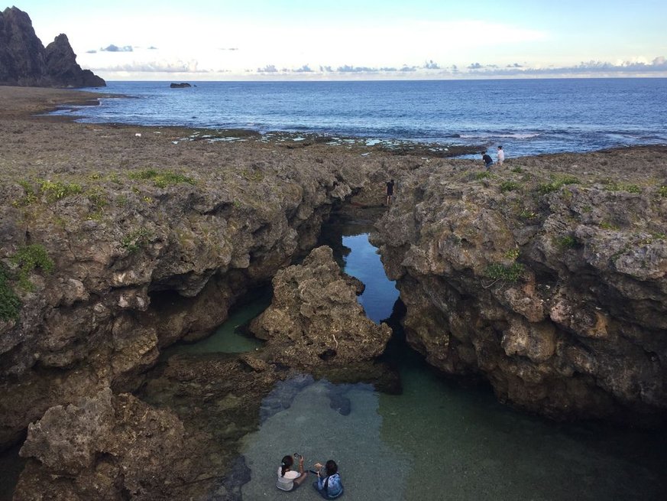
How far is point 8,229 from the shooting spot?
15992 millimetres

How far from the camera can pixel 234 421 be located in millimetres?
17453

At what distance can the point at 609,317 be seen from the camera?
15.7 metres

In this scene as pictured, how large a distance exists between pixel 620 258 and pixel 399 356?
10.6 metres

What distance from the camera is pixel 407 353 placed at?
22.4m

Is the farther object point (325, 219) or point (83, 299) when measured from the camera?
point (325, 219)

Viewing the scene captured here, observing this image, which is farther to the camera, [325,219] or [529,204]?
[325,219]

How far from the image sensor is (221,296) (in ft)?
80.7

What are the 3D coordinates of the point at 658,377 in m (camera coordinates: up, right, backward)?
(-4.07, 10.42, -15.74)

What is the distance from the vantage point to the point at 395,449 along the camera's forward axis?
1648 centimetres

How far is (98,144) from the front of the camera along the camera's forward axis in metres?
36.8

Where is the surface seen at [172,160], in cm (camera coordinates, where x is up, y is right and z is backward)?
(527, -942, -2864)

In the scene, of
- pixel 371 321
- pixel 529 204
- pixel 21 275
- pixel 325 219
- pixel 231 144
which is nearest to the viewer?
pixel 21 275

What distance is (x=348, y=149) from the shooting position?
211 ft

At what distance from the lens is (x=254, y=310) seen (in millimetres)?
25891

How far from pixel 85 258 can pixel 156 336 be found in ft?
14.7

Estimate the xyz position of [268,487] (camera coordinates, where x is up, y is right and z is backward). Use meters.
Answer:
(-7.18, -1.97, -14.87)

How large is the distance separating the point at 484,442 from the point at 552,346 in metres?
4.00

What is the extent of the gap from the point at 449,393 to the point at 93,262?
46.8ft

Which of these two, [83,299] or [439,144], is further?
[439,144]

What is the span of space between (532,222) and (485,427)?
758 centimetres

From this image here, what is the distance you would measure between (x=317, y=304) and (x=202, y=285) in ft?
17.1

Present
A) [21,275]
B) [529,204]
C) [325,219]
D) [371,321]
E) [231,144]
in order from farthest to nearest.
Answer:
[231,144]
[325,219]
[371,321]
[529,204]
[21,275]
